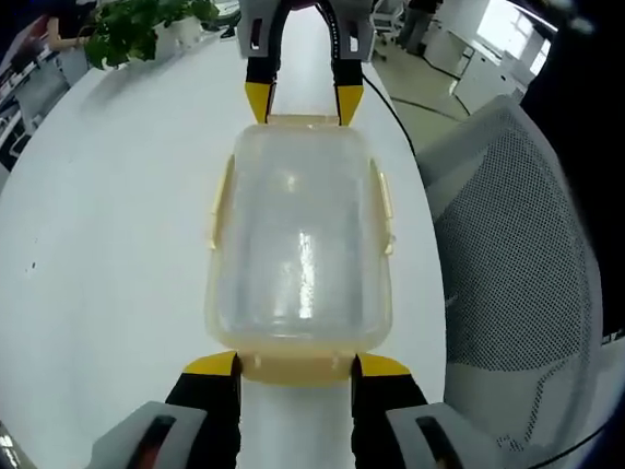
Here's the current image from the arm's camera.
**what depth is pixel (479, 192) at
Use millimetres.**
228

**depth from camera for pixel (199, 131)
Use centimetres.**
27.6

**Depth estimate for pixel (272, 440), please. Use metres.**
0.142

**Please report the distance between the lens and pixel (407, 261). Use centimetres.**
22.8

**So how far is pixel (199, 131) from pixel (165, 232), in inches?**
6.1

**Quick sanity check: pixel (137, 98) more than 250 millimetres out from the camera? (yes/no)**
yes

